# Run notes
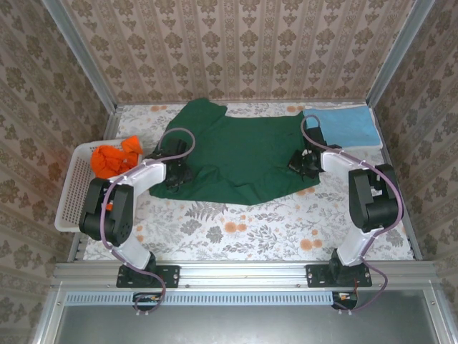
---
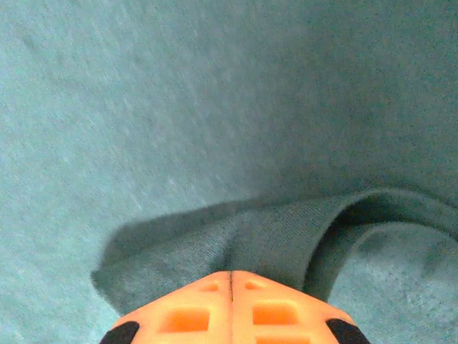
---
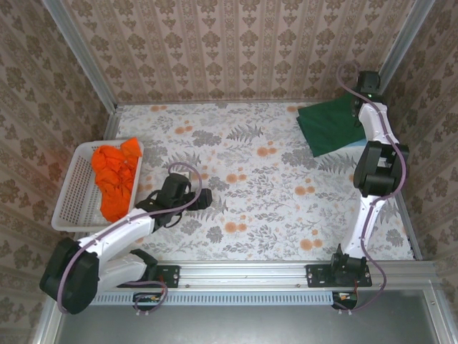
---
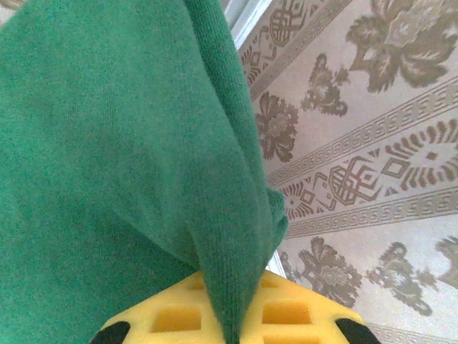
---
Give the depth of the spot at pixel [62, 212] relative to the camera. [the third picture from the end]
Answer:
159 millimetres.
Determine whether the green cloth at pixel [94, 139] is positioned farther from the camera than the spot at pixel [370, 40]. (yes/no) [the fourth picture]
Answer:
No.
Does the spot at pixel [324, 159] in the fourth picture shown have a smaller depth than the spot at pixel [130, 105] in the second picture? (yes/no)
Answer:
No.
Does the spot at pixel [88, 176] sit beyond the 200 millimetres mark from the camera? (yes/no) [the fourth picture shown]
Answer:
No.
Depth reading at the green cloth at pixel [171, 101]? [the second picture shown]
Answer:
119 millimetres.
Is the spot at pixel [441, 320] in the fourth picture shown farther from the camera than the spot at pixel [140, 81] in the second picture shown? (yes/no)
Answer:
Yes.
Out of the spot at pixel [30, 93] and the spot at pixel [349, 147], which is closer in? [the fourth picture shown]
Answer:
The spot at pixel [30, 93].
